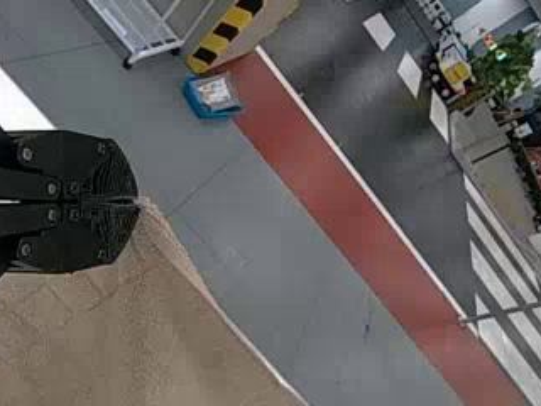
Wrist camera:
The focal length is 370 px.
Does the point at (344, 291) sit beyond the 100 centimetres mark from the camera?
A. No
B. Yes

B

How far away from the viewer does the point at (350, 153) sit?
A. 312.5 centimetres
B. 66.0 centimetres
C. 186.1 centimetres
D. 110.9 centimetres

A

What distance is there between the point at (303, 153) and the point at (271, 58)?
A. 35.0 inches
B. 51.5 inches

A

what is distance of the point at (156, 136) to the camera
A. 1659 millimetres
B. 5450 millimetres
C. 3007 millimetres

A

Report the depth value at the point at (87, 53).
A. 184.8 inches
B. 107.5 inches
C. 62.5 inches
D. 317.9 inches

C

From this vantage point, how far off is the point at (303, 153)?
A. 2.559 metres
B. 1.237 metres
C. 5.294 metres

A

